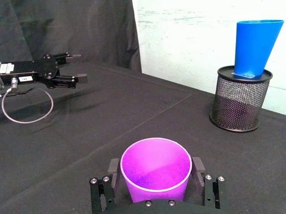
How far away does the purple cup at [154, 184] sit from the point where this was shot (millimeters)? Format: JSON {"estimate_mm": 179}
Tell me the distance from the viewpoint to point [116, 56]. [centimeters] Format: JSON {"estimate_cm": 94.1}
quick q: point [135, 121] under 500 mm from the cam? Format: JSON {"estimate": true}
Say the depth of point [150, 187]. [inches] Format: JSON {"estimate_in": 7.1}
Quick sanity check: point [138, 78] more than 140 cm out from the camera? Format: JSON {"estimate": false}
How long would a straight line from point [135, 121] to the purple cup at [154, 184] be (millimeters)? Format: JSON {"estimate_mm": 193}
